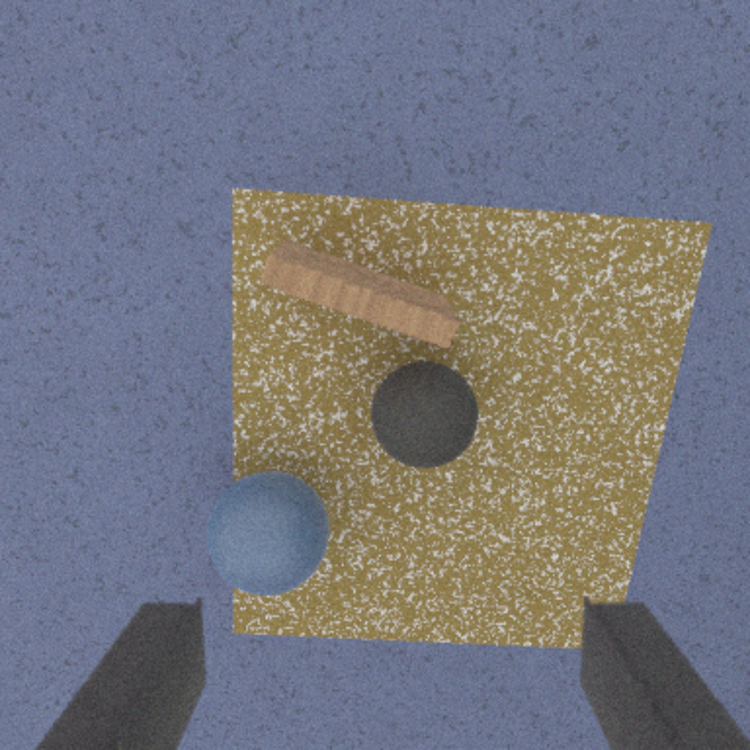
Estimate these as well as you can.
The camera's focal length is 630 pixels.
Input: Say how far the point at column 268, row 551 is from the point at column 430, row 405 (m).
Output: 0.110 meters
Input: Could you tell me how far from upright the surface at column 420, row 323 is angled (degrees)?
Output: 89°
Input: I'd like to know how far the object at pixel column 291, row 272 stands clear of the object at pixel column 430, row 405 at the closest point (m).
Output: 0.017 meters
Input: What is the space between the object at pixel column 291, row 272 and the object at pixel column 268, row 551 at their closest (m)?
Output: 0.104 meters
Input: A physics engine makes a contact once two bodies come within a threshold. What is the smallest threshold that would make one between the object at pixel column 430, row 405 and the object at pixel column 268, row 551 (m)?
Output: 0.047 meters
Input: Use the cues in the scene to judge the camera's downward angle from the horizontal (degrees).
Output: 72°
